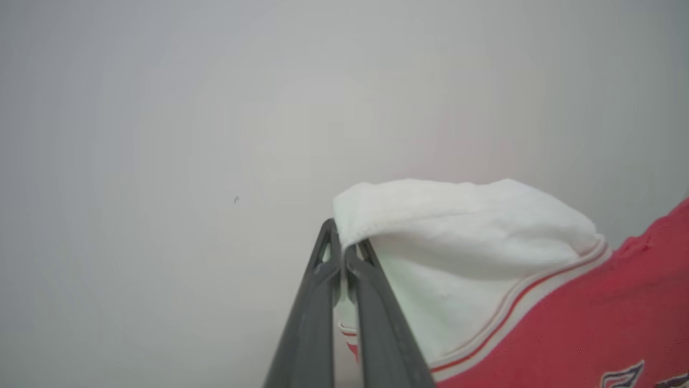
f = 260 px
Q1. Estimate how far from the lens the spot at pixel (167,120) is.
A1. around 292 millimetres

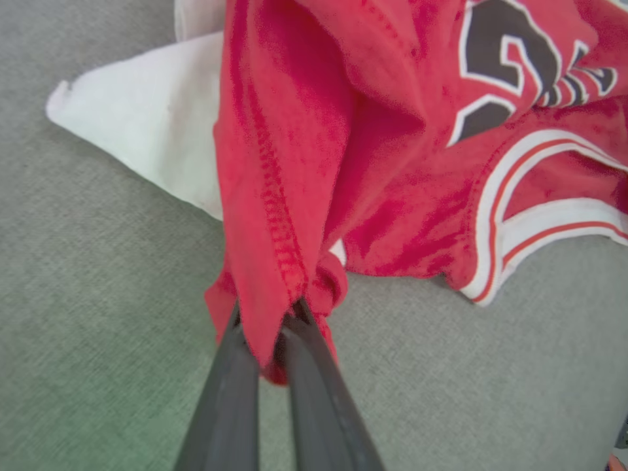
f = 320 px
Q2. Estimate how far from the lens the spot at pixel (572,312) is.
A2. around 192 millimetres

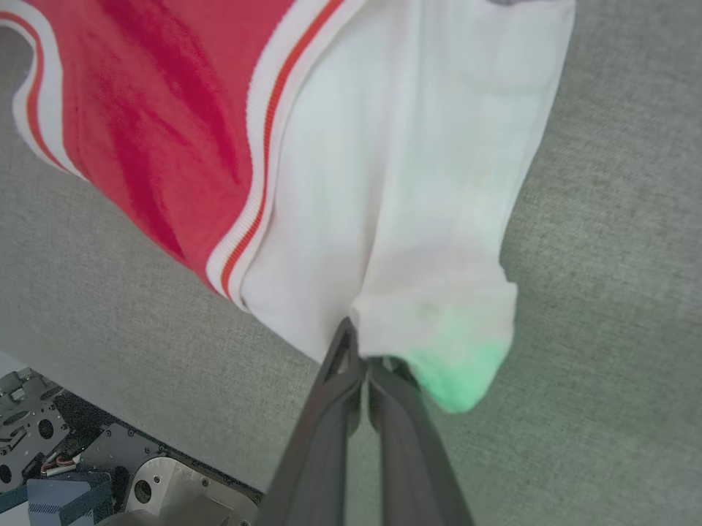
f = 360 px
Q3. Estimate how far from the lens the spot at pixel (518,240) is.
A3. around 135 millimetres

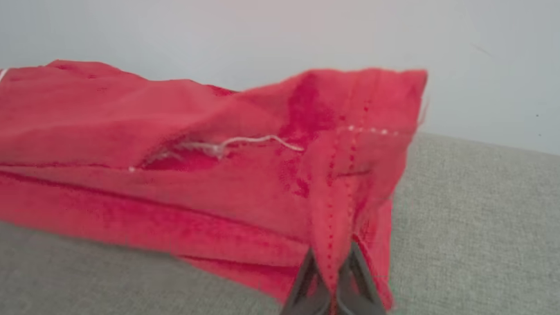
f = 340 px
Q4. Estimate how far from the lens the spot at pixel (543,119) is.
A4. around 387 millimetres

